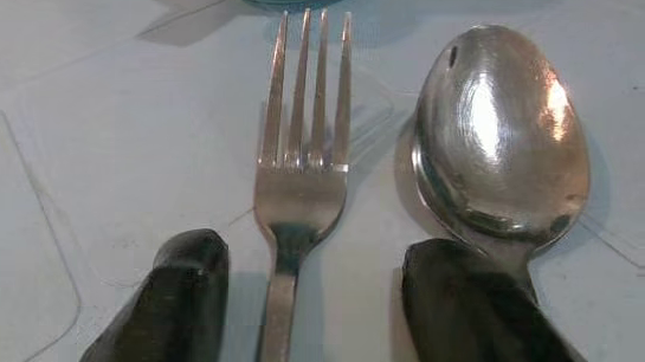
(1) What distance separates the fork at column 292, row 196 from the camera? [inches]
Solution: 4.9
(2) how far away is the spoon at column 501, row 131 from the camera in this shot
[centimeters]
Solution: 11.1
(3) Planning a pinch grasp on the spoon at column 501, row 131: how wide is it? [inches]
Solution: 1.9
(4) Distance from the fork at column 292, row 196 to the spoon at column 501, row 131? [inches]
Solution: 2.0
